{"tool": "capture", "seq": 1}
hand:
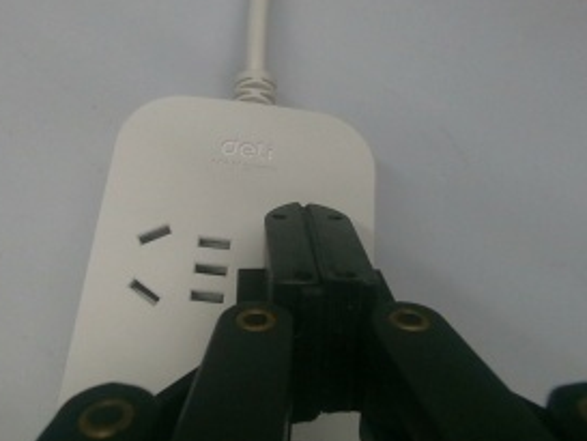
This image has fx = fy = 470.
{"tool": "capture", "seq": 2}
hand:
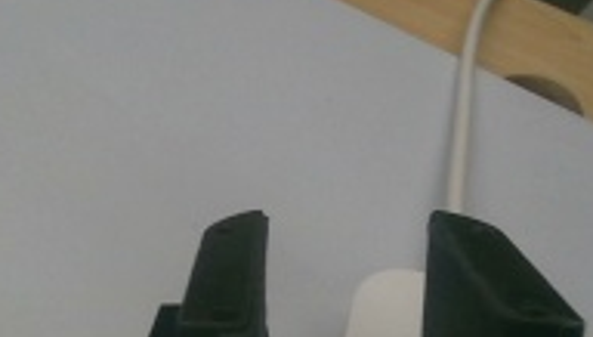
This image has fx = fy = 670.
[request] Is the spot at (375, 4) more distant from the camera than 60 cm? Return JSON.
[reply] {"result": false}
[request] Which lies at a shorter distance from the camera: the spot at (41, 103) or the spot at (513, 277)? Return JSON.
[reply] {"result": "spot at (513, 277)"}
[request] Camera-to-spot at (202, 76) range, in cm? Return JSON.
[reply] {"result_cm": 32.1}
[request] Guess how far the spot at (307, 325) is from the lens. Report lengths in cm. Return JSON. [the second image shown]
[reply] {"result_cm": 23.9}
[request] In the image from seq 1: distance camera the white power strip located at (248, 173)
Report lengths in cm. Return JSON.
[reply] {"result_cm": 11.7}
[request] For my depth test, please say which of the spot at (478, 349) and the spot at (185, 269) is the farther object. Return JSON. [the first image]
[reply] {"result": "spot at (478, 349)"}
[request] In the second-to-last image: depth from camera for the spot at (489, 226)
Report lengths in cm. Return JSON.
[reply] {"result_cm": 15.7}
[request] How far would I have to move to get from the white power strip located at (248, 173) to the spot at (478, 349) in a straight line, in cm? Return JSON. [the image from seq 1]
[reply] {"result_cm": 8.7}
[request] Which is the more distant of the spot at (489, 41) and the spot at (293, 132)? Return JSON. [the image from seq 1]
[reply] {"result": "spot at (489, 41)"}
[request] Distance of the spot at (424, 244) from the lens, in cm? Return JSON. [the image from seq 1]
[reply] {"result_cm": 15.1}
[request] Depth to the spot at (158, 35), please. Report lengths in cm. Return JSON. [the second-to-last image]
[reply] {"result_cm": 15.9}
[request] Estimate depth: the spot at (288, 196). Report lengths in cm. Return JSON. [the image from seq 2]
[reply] {"result_cm": 27.7}
